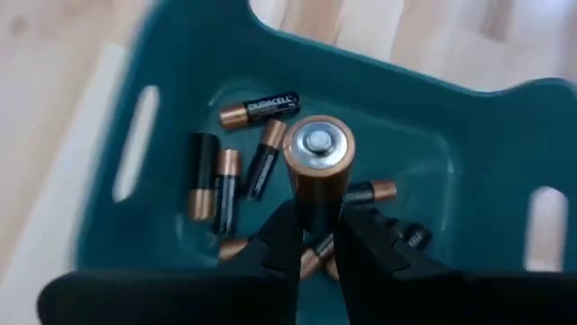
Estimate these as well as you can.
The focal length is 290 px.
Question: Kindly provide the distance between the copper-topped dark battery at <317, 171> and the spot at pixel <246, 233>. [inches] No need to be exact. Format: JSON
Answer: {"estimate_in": 5}

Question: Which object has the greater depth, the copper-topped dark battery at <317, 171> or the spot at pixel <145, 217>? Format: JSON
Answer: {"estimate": "spot at pixel <145, 217>"}

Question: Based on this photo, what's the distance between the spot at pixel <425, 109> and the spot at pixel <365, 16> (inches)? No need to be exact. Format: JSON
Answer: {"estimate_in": 3}

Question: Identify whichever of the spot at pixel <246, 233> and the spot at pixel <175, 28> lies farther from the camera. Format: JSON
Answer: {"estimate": "spot at pixel <246, 233>"}

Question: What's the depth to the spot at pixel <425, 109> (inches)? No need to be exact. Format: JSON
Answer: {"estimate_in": 7}

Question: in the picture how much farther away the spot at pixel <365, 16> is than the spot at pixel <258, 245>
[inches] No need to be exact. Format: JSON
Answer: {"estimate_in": 5}

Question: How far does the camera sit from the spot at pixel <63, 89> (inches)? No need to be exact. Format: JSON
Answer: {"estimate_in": 7}

